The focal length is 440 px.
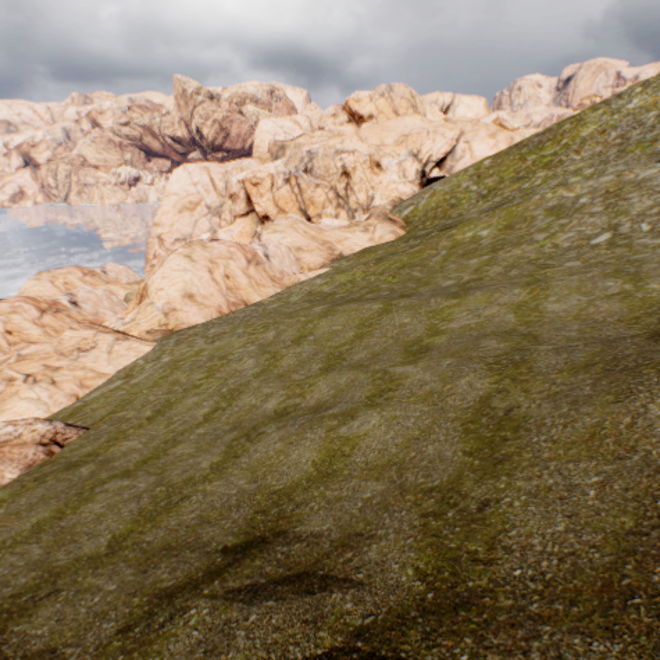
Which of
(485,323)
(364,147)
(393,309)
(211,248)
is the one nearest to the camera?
(485,323)

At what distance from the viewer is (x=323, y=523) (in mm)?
7166

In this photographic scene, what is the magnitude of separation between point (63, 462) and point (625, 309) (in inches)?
739

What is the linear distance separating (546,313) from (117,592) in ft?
47.7

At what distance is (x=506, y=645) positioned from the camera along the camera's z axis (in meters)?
3.81

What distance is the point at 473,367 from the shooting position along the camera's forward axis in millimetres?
11668

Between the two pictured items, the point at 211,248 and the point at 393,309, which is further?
the point at 211,248

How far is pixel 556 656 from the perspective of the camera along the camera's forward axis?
3.57 meters

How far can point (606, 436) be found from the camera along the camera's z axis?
657cm

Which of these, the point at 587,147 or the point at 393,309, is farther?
the point at 587,147

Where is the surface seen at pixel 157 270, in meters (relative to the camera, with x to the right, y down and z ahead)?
(-13.65, -4.67, 34.54)

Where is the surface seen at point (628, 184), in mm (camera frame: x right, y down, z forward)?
(19038, -9286, 29768)

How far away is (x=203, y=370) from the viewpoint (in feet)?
66.4

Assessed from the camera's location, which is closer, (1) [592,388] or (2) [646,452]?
(2) [646,452]

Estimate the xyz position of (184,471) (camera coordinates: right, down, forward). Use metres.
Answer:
(-3.78, 3.67, 11.21)

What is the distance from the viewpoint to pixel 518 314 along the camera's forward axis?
16.0 meters

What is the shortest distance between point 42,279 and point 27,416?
37.0 meters

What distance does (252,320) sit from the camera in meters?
26.5

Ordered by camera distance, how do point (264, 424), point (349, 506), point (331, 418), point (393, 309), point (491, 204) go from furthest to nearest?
point (491, 204) > point (393, 309) > point (264, 424) > point (331, 418) > point (349, 506)

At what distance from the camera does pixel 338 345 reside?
1805 cm

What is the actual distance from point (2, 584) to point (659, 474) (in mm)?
10534

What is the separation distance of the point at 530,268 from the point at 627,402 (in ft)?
57.5

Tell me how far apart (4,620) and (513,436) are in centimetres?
861
